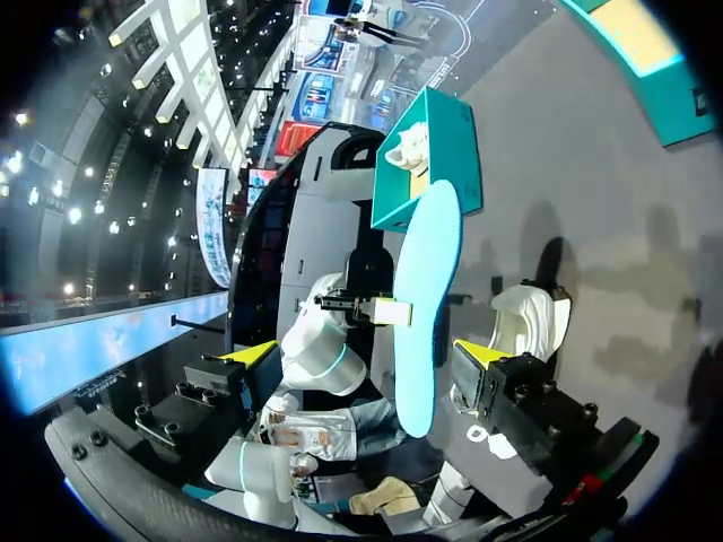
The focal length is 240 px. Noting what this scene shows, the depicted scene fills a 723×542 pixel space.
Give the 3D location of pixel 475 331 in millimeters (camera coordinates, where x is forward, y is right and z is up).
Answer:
(450, 227, -149)

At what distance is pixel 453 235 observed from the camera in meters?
0.190

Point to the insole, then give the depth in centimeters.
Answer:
(423, 306), 20.4 centimeters

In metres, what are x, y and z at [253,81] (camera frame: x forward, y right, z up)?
(5.605, -3.721, 5.882)

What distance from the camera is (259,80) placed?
5681 millimetres

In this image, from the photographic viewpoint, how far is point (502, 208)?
41.0cm

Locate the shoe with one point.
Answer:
[525,322]

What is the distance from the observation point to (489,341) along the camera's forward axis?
1.323ft

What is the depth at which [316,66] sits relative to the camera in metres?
5.239

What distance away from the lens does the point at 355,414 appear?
1.366 m

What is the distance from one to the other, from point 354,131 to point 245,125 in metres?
5.264

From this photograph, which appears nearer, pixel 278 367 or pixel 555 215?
pixel 278 367

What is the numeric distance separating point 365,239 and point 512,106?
2507mm

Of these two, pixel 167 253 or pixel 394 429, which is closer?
pixel 394 429

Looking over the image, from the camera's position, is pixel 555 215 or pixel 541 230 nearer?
pixel 555 215

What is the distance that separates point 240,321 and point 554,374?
9.400ft

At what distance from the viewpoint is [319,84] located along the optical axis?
5.900 meters

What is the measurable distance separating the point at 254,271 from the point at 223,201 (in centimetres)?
433.3

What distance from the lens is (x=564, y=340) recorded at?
0.813 ft
